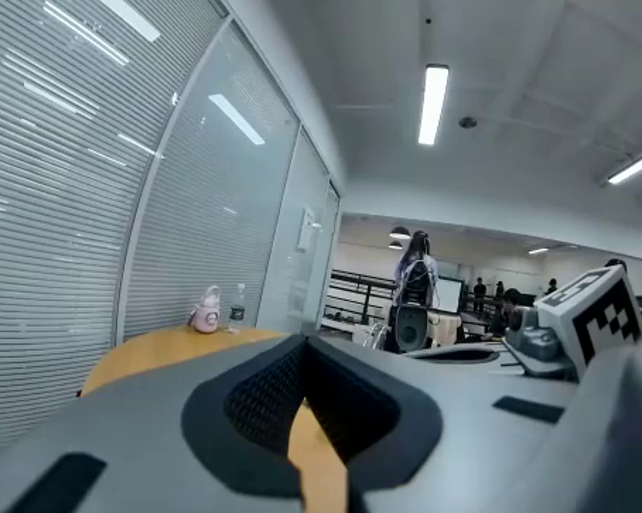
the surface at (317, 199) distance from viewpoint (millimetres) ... 2556
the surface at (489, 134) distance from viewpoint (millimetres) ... 2644
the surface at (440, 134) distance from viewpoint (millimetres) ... 3015
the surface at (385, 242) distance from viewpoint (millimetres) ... 4960
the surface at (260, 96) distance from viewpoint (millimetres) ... 1153
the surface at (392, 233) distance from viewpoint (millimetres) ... 4935
